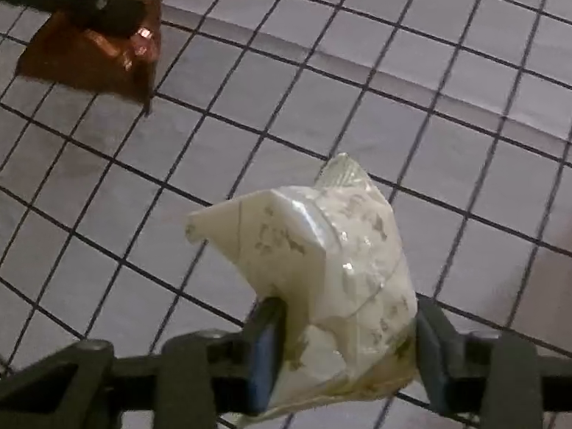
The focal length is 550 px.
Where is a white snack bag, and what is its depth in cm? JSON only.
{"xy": [322, 248], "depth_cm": 11.9}
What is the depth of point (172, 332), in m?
0.26
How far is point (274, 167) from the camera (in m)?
0.29
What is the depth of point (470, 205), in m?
0.27
